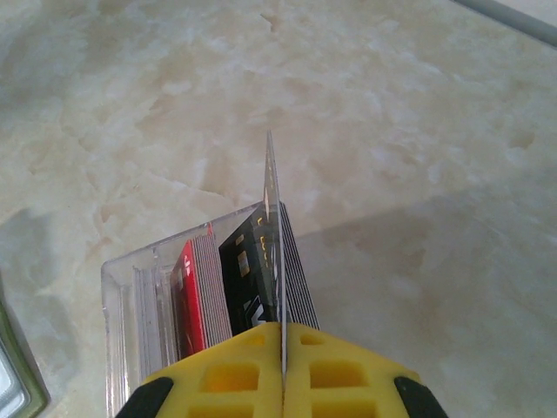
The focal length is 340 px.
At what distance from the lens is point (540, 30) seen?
0.873 ft

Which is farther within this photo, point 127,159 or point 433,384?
point 127,159

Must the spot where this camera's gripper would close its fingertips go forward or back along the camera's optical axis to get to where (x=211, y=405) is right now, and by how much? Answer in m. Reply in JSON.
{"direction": "back", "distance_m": 0.036}

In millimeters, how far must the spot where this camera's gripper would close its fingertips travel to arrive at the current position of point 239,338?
17

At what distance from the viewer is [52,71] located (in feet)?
1.063

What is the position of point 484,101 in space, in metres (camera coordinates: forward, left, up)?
(0.242, -0.147, 0.079)

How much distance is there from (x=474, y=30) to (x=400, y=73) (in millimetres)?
73

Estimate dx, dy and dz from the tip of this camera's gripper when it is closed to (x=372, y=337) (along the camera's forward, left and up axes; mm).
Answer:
(97, -51, -34)

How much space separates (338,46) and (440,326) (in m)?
0.226

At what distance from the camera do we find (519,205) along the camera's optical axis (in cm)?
20.8

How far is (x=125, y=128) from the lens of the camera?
281 millimetres

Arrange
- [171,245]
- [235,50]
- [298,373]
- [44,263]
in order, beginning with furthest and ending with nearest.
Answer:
[235,50] → [44,263] → [171,245] → [298,373]

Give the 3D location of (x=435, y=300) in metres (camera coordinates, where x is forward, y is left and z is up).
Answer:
(0.193, -0.089, -0.050)

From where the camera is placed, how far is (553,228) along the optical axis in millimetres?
200

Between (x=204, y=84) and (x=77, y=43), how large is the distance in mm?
158

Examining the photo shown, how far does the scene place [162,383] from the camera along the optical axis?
62 millimetres

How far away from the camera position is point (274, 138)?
25.5 cm

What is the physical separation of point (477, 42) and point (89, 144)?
321 millimetres

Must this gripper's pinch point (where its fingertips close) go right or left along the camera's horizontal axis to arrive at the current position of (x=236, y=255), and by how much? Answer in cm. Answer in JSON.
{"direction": "left", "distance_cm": 2.1}

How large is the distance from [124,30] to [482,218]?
354 mm

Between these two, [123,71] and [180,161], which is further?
[123,71]

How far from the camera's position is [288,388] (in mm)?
60

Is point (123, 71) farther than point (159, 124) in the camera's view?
Yes

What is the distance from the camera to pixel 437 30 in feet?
0.903

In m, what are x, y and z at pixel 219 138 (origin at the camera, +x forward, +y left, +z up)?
(0.262, 0.045, 0.056)

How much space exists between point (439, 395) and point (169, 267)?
0.153 metres

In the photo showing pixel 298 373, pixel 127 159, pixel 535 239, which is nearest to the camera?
pixel 298 373
